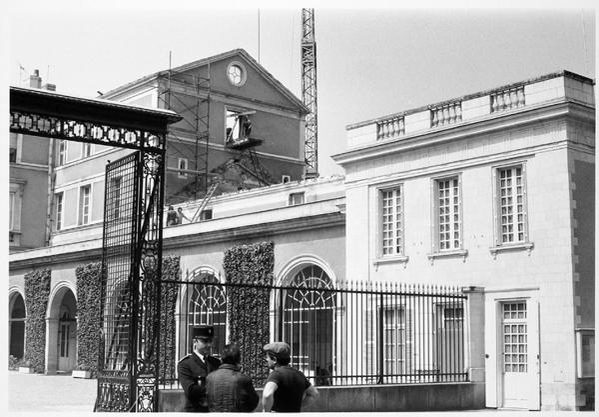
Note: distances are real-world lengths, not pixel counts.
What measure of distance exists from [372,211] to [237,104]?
1008 cm

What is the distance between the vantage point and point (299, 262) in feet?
61.1

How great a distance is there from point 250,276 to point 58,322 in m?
8.11

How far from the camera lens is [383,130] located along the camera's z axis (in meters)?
16.3

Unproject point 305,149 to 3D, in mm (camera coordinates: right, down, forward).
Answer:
(183, -1657, 27250)

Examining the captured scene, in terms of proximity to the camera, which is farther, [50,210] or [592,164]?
[50,210]

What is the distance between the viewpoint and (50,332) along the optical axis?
83.3 ft

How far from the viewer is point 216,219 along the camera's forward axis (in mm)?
21062

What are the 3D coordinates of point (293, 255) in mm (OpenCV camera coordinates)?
(-126, 911, 18797)

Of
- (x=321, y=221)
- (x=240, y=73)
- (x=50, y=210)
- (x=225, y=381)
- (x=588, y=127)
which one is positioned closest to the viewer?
(x=225, y=381)

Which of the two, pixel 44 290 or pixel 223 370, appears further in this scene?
pixel 44 290

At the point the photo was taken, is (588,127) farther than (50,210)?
No

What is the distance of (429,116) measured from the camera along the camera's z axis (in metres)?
15.4

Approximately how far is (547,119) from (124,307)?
673cm

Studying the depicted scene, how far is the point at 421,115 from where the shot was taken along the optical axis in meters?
15.5

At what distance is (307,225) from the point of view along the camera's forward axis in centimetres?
1834

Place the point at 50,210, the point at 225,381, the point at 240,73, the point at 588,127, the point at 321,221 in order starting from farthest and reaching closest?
the point at 50,210 > the point at 240,73 > the point at 321,221 > the point at 588,127 > the point at 225,381

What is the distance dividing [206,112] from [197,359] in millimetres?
18280

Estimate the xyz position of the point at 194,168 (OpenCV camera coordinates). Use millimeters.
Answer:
(-2768, -1049, 25453)

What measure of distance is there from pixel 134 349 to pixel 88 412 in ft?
2.56

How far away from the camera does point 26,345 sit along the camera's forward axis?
26.2 metres

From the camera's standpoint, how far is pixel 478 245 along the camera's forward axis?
14.6 meters

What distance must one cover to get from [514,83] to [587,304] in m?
3.34
